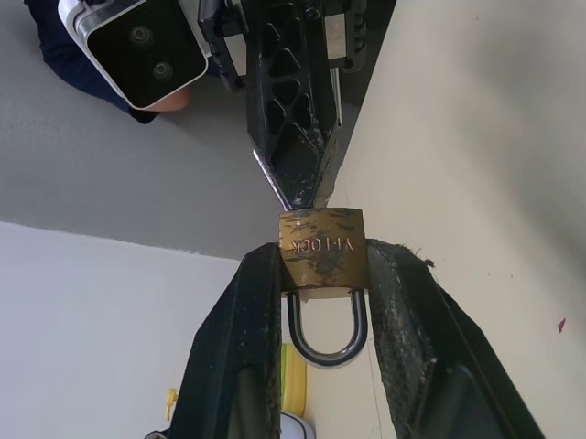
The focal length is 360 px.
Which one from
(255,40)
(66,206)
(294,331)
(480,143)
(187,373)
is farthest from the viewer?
(66,206)

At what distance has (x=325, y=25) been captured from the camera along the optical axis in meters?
0.129

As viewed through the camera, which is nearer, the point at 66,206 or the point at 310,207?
the point at 310,207

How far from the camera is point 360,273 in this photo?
0.090 metres

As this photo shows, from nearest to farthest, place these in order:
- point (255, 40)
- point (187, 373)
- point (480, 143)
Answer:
1. point (187, 373)
2. point (255, 40)
3. point (480, 143)

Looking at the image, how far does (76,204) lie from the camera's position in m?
0.804

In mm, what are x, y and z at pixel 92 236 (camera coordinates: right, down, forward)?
(-466, 34, 828)

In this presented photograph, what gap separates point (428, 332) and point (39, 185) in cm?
93.5

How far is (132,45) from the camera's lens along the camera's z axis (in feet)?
0.456

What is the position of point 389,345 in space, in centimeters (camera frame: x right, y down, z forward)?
(2.0, 2.6, 7.6)

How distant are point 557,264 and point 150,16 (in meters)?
0.214

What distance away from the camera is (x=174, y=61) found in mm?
152

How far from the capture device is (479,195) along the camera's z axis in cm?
24.5

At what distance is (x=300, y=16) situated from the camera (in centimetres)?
11.9

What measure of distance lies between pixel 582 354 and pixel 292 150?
0.511 ft

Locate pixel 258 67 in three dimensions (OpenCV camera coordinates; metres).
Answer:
(-0.012, -0.052, 0.120)

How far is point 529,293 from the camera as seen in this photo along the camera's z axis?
0.189m

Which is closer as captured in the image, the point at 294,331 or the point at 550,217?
the point at 294,331

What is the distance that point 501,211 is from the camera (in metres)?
0.221

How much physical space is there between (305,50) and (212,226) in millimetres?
733

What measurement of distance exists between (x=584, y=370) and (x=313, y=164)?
151 mm

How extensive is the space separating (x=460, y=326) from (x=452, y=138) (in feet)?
0.840

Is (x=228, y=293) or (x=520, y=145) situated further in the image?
(x=520, y=145)
